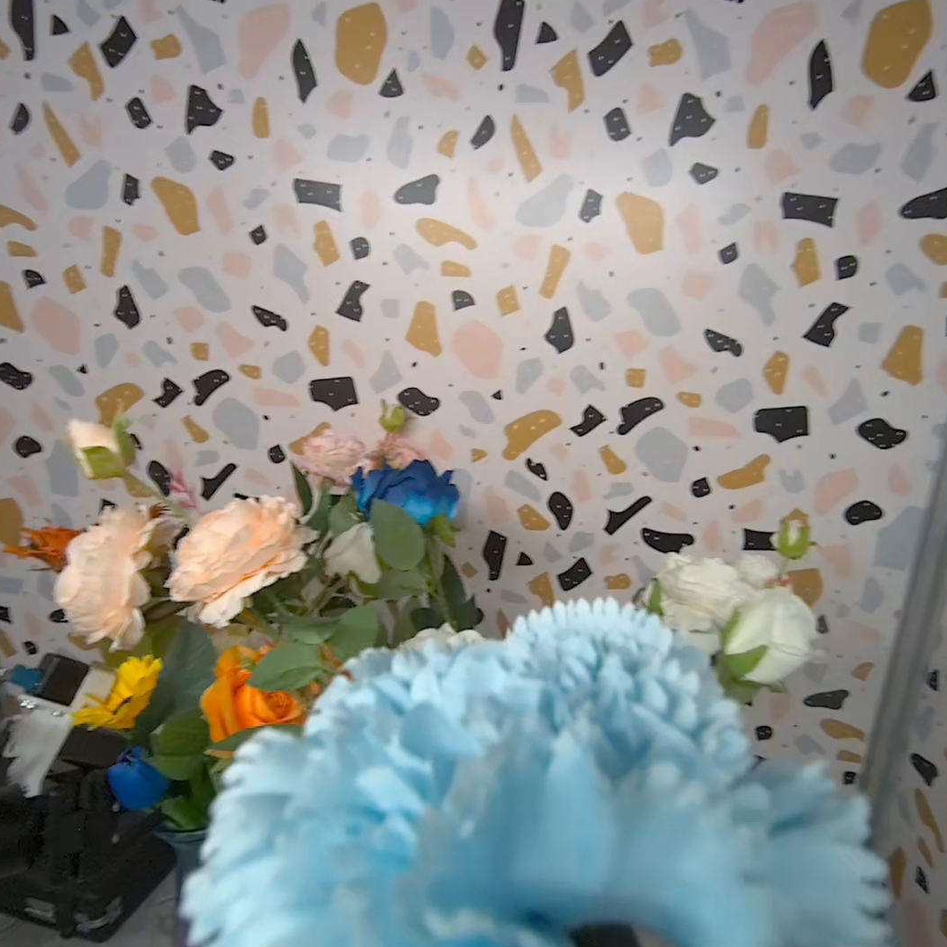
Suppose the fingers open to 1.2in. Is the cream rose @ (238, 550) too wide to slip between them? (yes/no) yes
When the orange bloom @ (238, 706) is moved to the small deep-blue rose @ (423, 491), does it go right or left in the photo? right
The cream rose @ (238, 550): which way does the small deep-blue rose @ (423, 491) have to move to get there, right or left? left
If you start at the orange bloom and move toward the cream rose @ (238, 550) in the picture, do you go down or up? up
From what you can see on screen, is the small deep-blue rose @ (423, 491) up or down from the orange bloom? up
